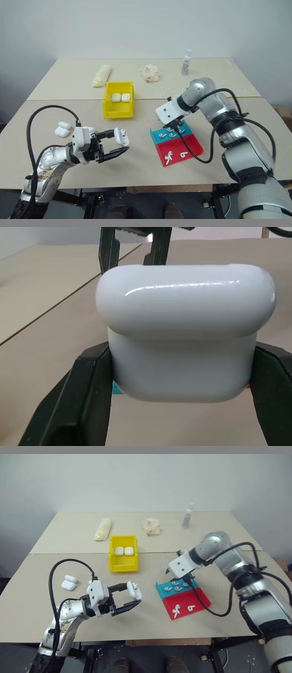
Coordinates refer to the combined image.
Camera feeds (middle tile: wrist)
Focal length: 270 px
Point (159, 294) has a depth from the camera of 0.072 m.
Going straight from point (159, 294) to the case located at (184, 335) covers 0.014 m.
The depth of the case located at (184, 335) is 0.076 m.
Point (87, 396) lies at roughly 0.066 m from the camera.
The distance from the camera to point (46, 341) is 0.339 m.
